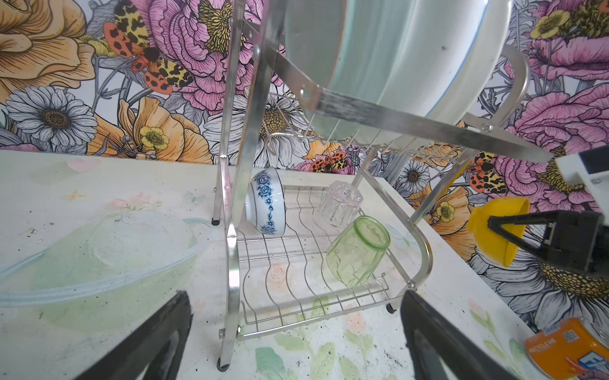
> Which way must the yellow bowl at pixel column 495, row 247 move to be centred horizontally in the photo, right or left?
left
> gripper needs to avoid the blue-and-white bowl at pixel column 265, row 205 — move left or right?
right
